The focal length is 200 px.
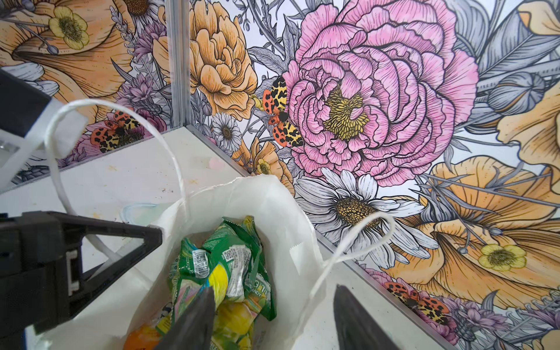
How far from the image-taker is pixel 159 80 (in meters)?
0.579

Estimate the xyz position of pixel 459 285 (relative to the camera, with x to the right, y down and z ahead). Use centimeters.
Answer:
(40.1, 20.1, 42.2)

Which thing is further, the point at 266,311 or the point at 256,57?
the point at 256,57

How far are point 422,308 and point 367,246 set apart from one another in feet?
0.668

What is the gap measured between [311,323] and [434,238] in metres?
0.308

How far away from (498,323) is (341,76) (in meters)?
0.582

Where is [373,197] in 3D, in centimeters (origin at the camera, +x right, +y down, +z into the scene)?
(22.4, 2.5, 44.5)

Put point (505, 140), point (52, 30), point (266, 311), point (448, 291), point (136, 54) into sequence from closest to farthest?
1. point (266, 311)
2. point (505, 140)
3. point (52, 30)
4. point (448, 291)
5. point (136, 54)

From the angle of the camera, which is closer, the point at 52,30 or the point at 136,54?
the point at 52,30

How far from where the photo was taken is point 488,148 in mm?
302

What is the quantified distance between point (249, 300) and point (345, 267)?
37.7cm

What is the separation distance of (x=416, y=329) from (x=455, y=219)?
0.297 metres

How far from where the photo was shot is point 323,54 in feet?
1.227

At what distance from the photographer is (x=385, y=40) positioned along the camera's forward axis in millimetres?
315

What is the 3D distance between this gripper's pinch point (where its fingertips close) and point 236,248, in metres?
0.162

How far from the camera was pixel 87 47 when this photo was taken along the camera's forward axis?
41.4 cm

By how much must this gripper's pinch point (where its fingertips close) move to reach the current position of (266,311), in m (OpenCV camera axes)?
(-0.009, 0.101, 0.157)

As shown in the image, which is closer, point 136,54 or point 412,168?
point 412,168

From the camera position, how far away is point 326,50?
0.367 m

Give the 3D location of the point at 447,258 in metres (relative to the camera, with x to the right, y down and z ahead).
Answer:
(0.365, 0.144, 0.412)

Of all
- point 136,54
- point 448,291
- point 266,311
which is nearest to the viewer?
point 266,311

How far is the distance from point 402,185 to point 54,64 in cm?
73.5

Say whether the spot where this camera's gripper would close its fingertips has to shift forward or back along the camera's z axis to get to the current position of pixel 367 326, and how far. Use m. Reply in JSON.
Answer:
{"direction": "back", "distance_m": 0.028}

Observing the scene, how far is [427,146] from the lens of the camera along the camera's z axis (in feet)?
1.129

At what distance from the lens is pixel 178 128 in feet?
2.165

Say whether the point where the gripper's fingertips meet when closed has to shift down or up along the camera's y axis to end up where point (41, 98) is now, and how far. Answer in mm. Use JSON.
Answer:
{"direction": "up", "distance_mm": 102}

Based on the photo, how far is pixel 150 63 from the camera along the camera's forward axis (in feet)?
1.739
